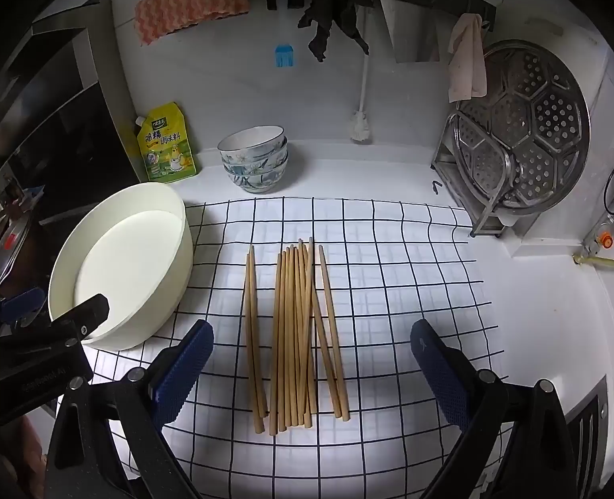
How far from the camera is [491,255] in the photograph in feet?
1.125

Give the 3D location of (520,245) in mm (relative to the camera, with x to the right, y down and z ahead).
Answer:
(383, -13, 318)

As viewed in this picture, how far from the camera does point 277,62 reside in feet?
0.981

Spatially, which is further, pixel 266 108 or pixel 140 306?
pixel 266 108

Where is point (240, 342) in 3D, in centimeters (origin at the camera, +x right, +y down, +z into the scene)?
(-8.1, 11.1, 27.3)

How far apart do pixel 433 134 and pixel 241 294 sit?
498 millimetres

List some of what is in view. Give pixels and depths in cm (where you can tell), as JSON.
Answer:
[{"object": "perforated steel steamer plate", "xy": [526, 144]}, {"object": "yellow seasoning pouch", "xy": [166, 144], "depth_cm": 43.4}, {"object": "white counter", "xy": [530, 307]}, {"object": "dark grid", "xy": [390, 287], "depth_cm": 31.4}]

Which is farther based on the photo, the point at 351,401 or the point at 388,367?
the point at 388,367

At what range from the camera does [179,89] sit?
1.190 ft

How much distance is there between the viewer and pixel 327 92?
39.6cm

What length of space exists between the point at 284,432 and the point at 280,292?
6.76 inches

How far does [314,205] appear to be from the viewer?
1.237 feet

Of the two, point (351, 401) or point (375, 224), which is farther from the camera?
point (375, 224)

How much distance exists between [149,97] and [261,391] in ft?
1.867

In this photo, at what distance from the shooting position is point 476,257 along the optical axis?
1.112 ft

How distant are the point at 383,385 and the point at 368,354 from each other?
4.2 centimetres

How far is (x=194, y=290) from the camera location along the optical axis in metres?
0.315

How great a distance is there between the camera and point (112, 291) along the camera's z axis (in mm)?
286
